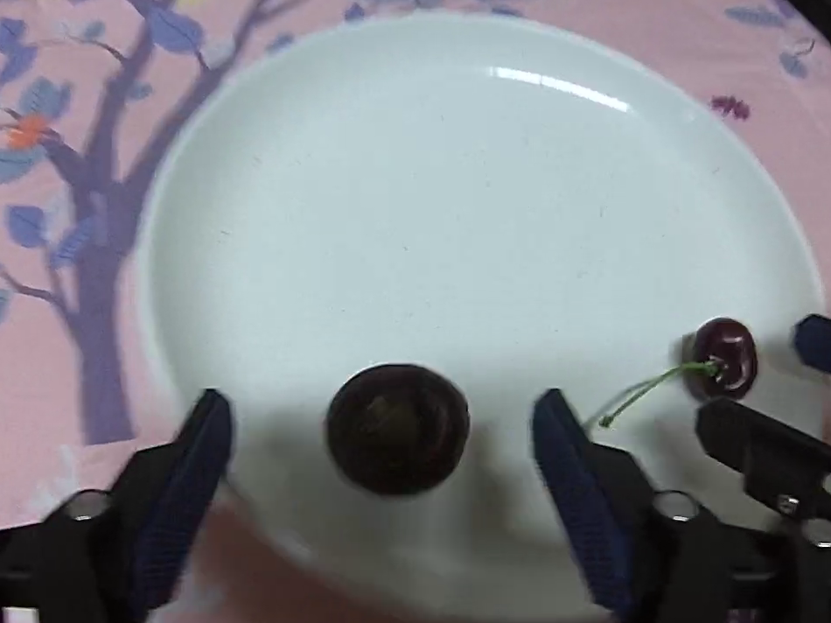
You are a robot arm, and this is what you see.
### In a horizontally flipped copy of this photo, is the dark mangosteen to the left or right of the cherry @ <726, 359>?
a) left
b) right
b

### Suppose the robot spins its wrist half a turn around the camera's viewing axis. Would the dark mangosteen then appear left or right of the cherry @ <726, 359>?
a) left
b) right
b

